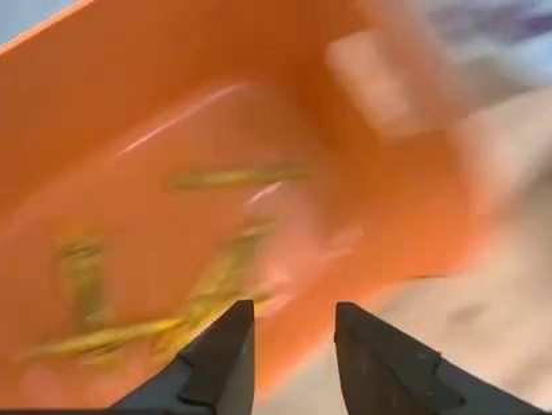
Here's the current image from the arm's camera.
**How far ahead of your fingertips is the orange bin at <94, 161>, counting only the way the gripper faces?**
approximately 178 mm

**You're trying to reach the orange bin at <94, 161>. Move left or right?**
left

